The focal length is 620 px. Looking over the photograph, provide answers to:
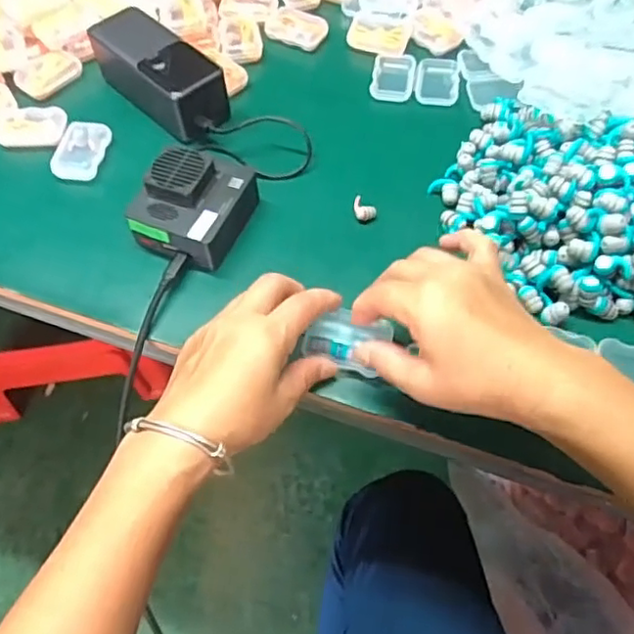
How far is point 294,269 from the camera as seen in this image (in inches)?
19.12

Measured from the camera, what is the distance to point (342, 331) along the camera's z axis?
388mm

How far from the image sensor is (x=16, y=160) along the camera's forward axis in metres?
0.528

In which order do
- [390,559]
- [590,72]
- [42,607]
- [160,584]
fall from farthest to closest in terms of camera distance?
1. [160,584]
2. [390,559]
3. [590,72]
4. [42,607]

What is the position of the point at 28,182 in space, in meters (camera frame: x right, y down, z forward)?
(-0.241, -0.112, 0.519)

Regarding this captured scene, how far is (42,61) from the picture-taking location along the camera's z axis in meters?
0.558

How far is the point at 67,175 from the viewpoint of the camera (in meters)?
0.497

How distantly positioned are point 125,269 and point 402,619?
363 millimetres

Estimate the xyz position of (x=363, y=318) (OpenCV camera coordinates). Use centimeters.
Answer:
(2.8, 0.1, 37.1)

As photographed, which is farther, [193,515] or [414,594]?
[193,515]

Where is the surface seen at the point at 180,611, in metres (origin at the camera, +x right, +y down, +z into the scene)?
(-0.228, 0.492, 1.035)

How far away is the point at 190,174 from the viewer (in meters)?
0.445

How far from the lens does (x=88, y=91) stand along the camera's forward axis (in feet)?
1.874

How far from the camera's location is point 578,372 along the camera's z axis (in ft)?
0.992

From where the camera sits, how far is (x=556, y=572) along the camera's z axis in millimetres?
796

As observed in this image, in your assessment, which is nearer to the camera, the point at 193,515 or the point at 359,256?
the point at 359,256

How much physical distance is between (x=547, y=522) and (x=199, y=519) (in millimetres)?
594

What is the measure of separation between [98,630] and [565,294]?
0.338m

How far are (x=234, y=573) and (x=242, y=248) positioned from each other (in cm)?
76.5

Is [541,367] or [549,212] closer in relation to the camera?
[541,367]

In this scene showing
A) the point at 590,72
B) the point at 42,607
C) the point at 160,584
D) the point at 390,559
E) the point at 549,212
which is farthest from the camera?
the point at 160,584

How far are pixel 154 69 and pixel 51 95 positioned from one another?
0.125m

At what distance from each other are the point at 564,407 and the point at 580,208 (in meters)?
0.180
